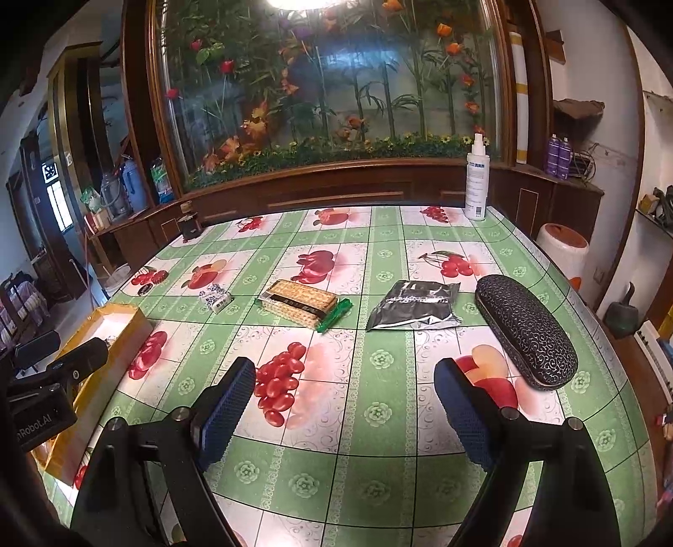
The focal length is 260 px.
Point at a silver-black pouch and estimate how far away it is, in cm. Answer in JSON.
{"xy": [414, 304], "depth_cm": 26.0}
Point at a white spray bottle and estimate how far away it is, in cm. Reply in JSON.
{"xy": [476, 180], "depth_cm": 40.8}
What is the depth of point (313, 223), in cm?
51.0
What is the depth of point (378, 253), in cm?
39.2
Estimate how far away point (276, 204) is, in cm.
122.3
